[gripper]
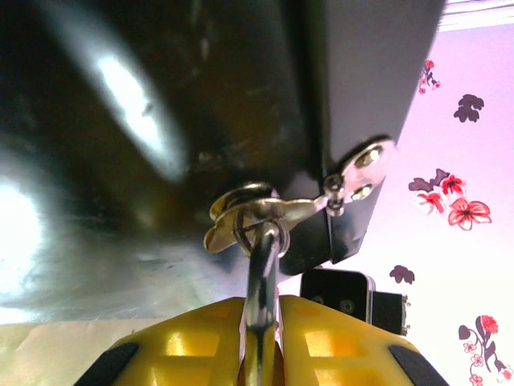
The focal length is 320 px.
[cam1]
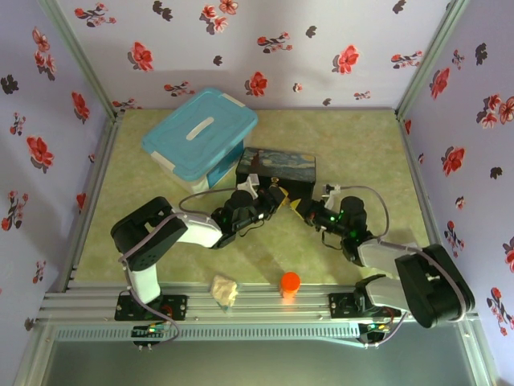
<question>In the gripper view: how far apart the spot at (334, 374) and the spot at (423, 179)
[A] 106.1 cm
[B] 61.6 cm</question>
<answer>[B] 61.6 cm</answer>
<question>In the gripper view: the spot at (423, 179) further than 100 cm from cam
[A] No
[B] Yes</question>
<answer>[A] No</answer>
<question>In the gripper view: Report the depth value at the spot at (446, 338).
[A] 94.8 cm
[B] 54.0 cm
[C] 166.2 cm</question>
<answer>[B] 54.0 cm</answer>
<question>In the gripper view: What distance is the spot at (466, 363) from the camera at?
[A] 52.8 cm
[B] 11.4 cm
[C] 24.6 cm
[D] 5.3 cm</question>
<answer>[A] 52.8 cm</answer>
